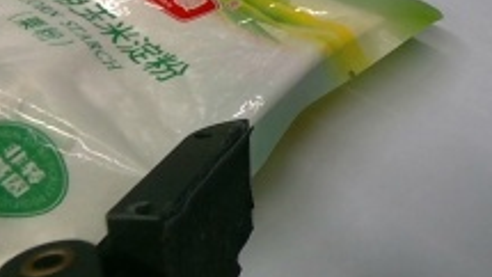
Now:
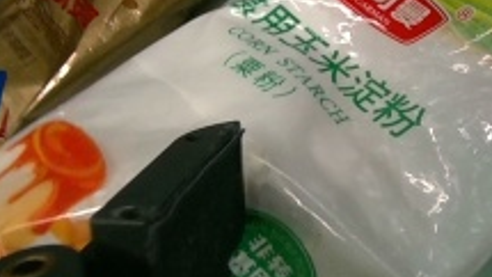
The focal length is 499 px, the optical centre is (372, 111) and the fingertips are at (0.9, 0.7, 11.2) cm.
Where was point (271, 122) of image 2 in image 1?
[42, 61]
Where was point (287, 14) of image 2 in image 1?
out of view
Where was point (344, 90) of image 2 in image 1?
[121, 48]
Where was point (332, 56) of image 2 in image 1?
[117, 25]
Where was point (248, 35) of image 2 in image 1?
[37, 2]
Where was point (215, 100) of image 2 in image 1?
out of view
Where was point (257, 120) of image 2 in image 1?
[29, 58]
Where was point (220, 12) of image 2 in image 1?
out of view
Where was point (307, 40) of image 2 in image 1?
[96, 12]
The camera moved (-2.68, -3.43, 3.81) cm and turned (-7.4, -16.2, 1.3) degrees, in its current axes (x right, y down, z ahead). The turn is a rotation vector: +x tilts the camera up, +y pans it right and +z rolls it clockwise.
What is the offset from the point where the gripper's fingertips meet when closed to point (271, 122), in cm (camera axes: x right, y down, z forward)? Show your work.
Same point in image 1: (42, 61)
Lens distortion: small
With the camera's turn undone = (42, 61) rotated by (7.4, 16.2, -1.3) degrees = (211, 10)
Shift in y = 10 - 122 = -112 px
Pixels from centre = 10 - 111 = -101 px
Depth = (focal length × move down - pixels from centre × move ahead) / shift = (499 × (-3.43) - (-101) × 3.81) / (-112) = (-1711.57 - (-384.81)) / (-112) = -1326.76 / (-112) = 11.8 cm
Right of the camera = (x - centre x) × depth / focal length = (271 - 372) × 11.8 / 499 = -2.4 cm
Down from the camera = (y - centre y) × depth / focal length = (122 - 111) × 11.8 / 499 = 0.3 cm
Offset = (right, down, depth) - fingertips = (-2.4, 0.3, 11.8) - (0.9, 0.7, 11.2) = (-3.3, -0.4, 0.6) cm
Between the fingers? maybe
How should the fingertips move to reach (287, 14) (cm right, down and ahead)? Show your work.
Same point in image 1: out of view, so can't triangulate
Depth ≈ 14.7 cm
Right of the camera = (x - centre x) × depth / focal length = (287 - 372) × 14.7 / 499 = -2.5 cm
Down from the camera = (y - centre y) × depth / focal length = (14 - 111) × 14.7 / 499 = -2.9 cm
Offset = (right, down, depth) - fingertips = (-2.5, -2.9, 14.7) - (0.9, 0.7, 11.2) = (-3.4, -3.6, 3.5) cm
Between the fingers? no
